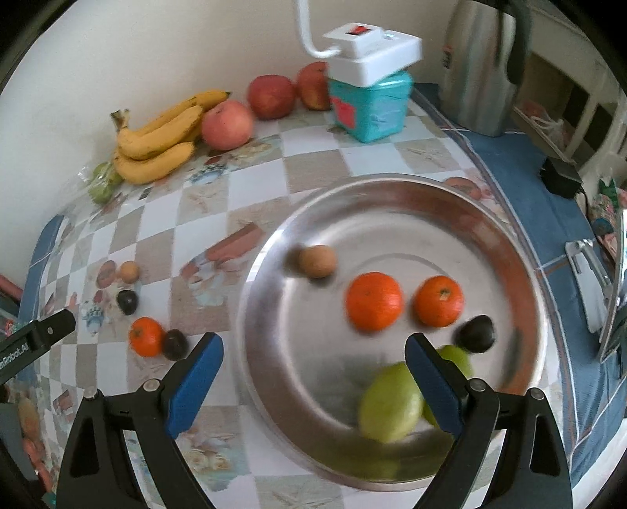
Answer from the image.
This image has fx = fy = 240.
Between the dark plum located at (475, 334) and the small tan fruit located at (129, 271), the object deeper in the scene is the small tan fruit.
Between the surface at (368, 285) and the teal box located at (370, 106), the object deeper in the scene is the teal box located at (370, 106).
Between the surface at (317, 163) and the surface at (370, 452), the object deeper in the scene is the surface at (317, 163).
